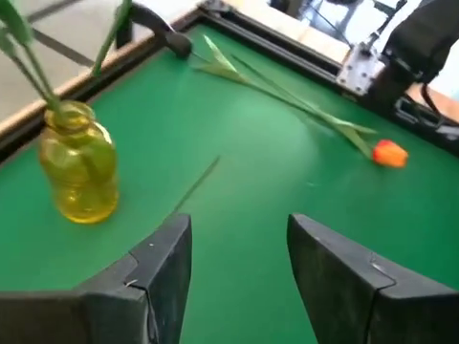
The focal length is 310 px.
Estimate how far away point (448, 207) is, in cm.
44.7
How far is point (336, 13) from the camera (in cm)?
241.4
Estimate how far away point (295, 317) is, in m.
0.312
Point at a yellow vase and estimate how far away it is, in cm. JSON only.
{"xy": [77, 154], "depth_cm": 25.0}
